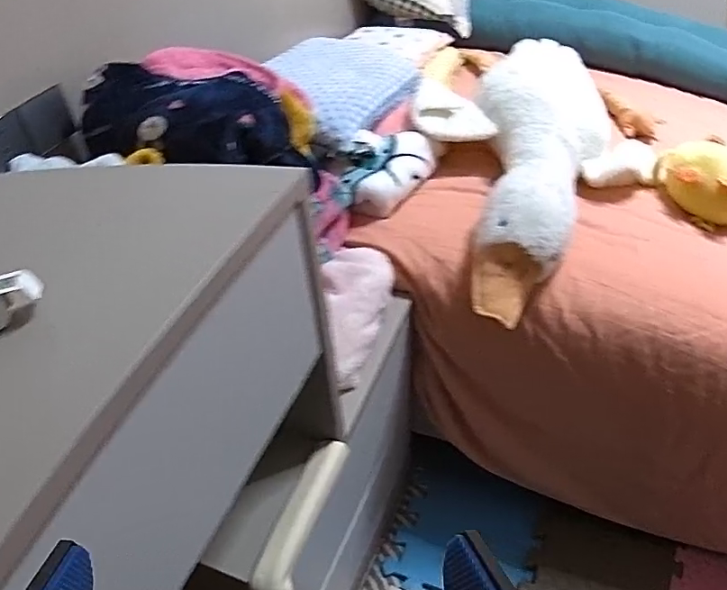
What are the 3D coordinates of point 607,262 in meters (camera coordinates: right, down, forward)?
(0.364, -0.061, 0.770)

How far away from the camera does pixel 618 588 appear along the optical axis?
810 mm

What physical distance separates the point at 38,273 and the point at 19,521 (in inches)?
7.99

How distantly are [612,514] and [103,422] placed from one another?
2.966 feet

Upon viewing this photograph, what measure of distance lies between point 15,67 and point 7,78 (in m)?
0.023

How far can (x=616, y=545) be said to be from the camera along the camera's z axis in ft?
2.874

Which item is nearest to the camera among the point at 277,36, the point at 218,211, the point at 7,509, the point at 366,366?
the point at 7,509

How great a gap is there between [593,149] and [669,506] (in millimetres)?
626

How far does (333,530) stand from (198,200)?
1.436ft

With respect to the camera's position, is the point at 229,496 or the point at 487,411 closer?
the point at 229,496

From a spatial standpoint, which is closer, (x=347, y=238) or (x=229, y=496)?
(x=229, y=496)

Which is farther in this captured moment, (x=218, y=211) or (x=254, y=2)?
(x=254, y=2)

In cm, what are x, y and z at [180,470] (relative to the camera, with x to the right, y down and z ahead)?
(-10.9, 10.4, 30.5)

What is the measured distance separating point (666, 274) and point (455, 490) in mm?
557

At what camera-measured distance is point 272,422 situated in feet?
1.400

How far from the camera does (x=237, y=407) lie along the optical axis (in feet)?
1.199

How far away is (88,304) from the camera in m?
0.298

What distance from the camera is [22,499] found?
0.193 m

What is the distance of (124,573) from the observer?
26.2 centimetres

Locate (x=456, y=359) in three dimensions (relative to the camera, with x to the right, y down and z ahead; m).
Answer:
(0.138, 0.092, 0.811)

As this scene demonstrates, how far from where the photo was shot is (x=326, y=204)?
768 millimetres

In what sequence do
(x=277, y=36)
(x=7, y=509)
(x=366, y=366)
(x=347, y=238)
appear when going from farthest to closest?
(x=277, y=36)
(x=347, y=238)
(x=366, y=366)
(x=7, y=509)

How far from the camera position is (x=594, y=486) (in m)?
0.842
